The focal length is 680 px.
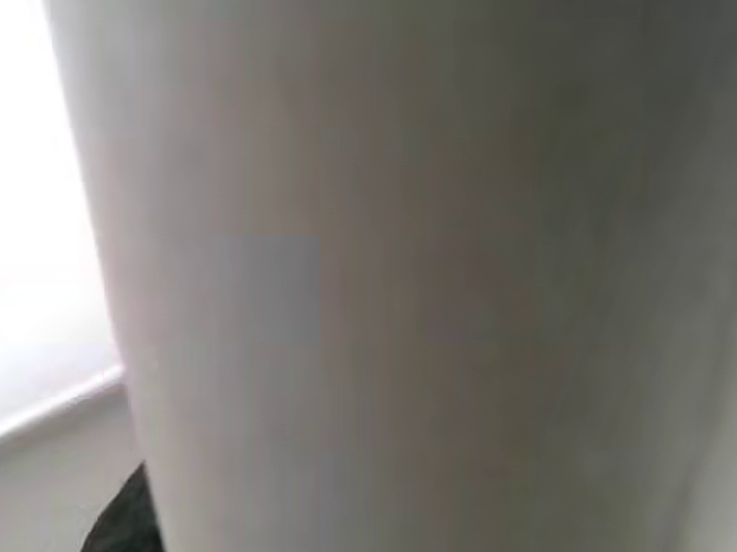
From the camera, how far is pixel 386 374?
0.050m

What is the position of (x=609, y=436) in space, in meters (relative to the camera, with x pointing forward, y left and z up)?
(0.053, -0.018, -0.012)

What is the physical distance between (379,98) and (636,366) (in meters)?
0.027

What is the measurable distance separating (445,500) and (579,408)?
0.013 m

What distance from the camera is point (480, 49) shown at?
1.68 inches

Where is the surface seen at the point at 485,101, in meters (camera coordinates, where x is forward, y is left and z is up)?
(0.044, -0.007, 0.011)

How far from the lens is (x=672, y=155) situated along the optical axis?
4.5 centimetres

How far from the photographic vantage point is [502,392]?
0.163 ft

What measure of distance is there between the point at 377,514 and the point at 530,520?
12mm

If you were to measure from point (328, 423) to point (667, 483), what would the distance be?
0.092 feet

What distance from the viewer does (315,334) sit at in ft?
0.163

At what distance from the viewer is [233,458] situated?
2.21 inches

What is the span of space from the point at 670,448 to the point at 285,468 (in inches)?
1.20

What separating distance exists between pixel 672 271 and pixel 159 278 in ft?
0.124

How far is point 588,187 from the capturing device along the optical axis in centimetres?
4.5

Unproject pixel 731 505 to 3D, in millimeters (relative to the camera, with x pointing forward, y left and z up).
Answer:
(61, -32, -20)

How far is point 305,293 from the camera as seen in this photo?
4.9cm

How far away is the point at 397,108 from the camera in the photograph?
0.145 feet
